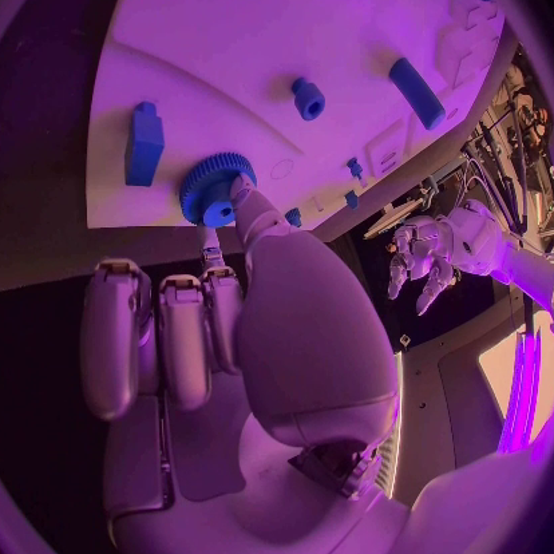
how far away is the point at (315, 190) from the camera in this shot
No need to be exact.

223 mm

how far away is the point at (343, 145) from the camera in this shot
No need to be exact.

150 mm

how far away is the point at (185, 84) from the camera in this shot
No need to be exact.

53 mm

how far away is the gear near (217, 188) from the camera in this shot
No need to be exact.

109 mm

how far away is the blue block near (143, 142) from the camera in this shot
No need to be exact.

46 mm

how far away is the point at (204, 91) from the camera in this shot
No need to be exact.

61 mm

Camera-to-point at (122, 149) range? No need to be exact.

61 mm

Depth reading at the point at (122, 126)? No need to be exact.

52 mm

